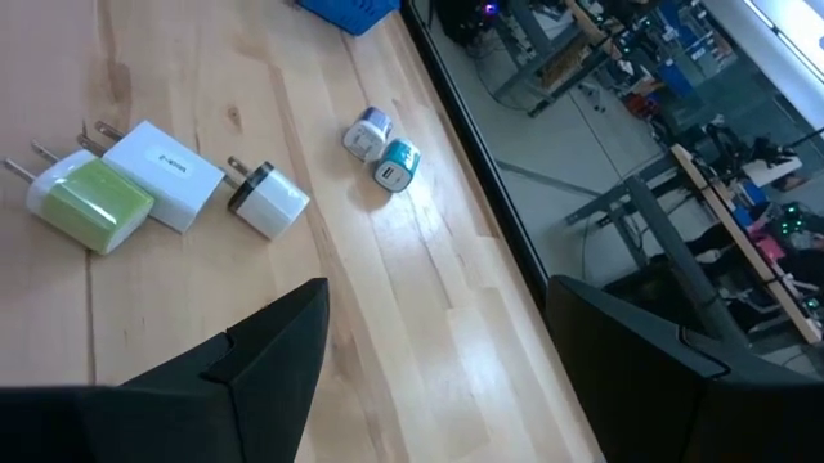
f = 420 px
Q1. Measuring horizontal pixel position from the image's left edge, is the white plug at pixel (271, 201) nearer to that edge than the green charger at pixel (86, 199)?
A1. no

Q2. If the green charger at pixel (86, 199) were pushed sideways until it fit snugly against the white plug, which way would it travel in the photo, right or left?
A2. right

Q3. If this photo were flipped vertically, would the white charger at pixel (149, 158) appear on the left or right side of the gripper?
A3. left

